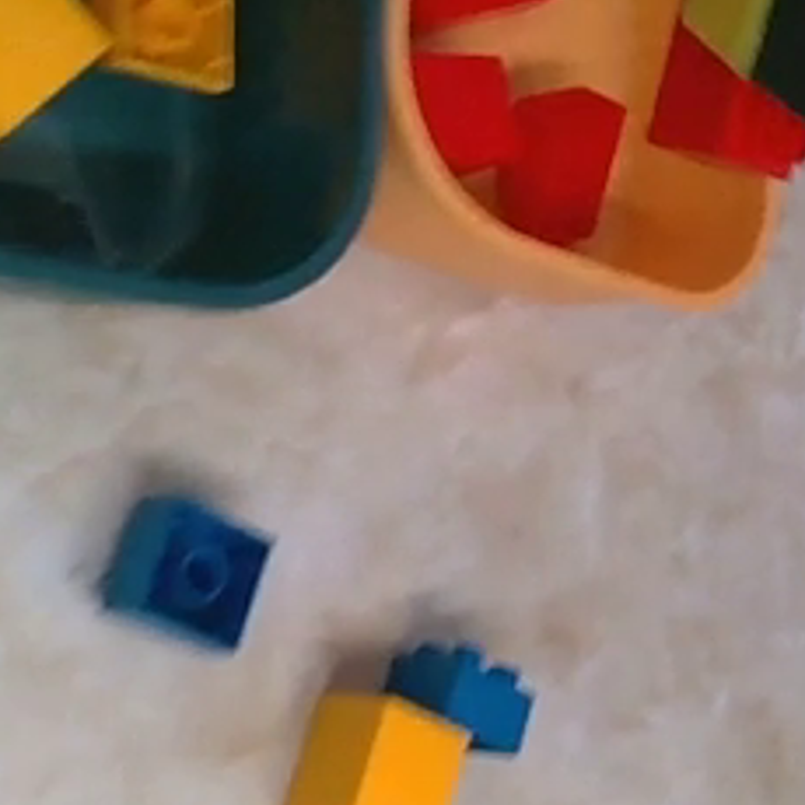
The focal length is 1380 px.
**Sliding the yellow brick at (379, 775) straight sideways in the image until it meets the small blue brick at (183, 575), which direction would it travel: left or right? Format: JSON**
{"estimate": "left"}

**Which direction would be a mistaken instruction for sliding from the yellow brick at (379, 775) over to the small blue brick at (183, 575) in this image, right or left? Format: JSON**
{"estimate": "right"}

